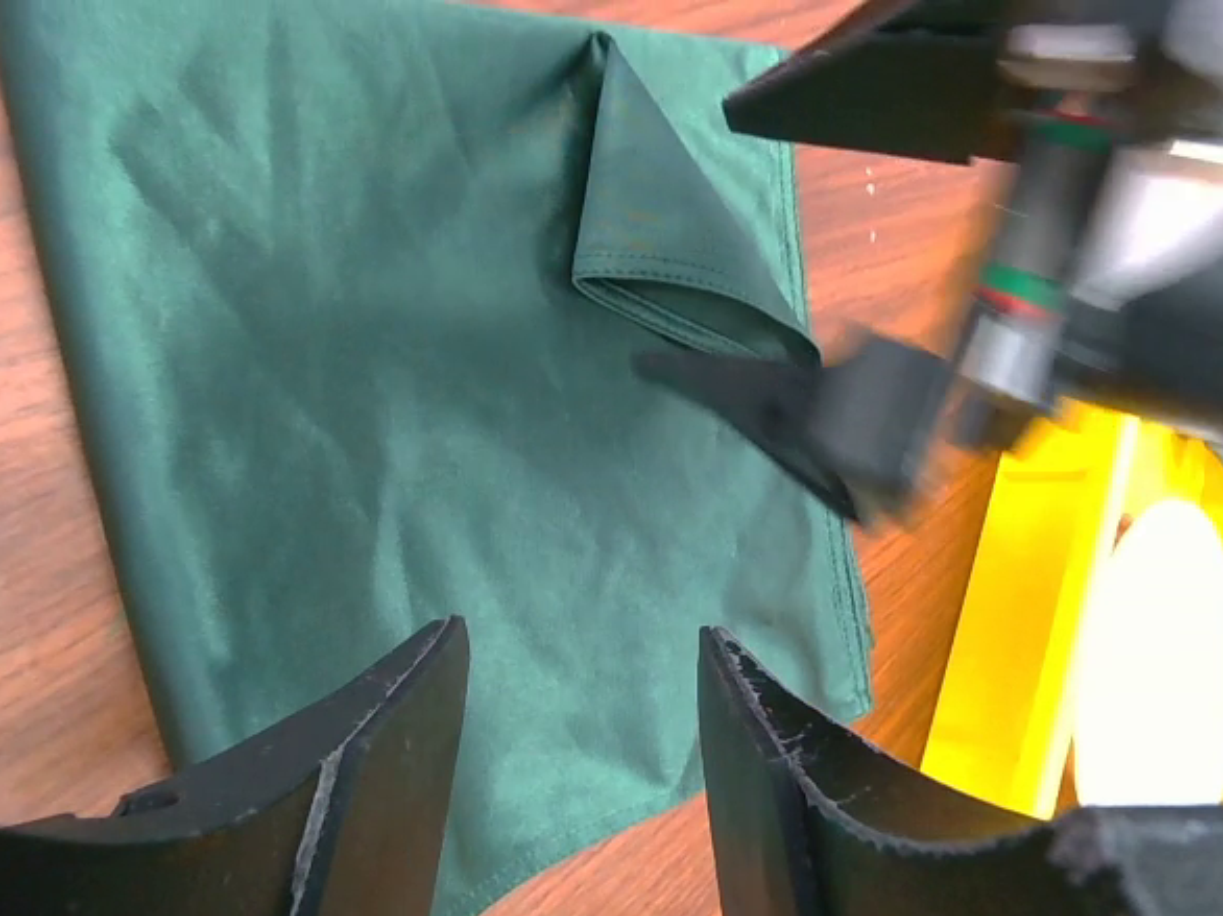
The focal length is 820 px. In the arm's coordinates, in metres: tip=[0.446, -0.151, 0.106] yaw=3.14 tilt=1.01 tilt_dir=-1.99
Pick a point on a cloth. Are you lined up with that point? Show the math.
Cloth: at (368, 245)
Going straight down, the gripper lands at: (414, 607)
Offset right in the picture ≈ -0.015 m
Offset up in the picture ≈ 0.097 m
Picture right, in the arm's axes = (cos(yaw), sin(yaw)) = (cos(3.14), sin(3.14)) = (-1.000, 0.002)
Picture up, in the arm's axes = (-sin(yaw), cos(yaw)) = (-0.002, -1.000)
Move = offset right × picture right + offset up × picture up = -0.015 × (-1.000, 0.002) + 0.097 × (-0.002, -1.000) = (0.015, -0.097) m
Goal = tip + move = (0.446, -0.151) + (0.015, -0.097) = (0.461, -0.248) m
Distance to move = √(0.015² + (-0.097)²) = 0.098 m
Lined up (within 0.02 m)? 0.098 ≥ 0.02, so no
